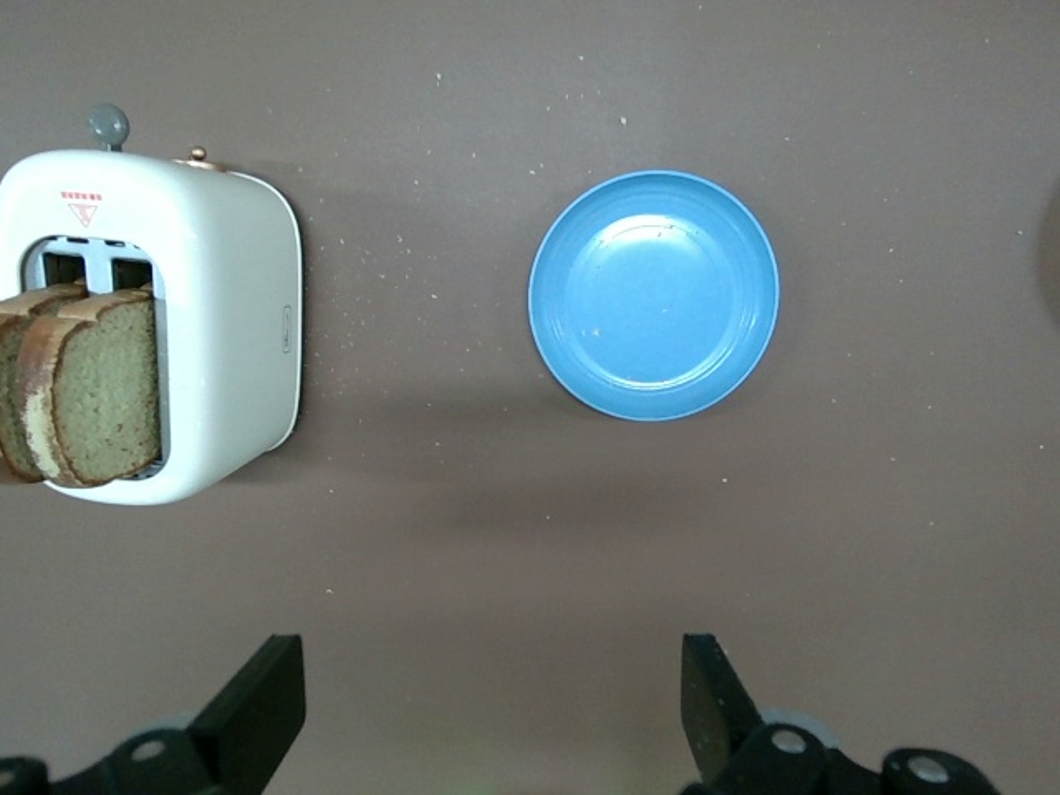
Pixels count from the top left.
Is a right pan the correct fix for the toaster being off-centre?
no
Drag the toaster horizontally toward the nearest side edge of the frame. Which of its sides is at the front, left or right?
left
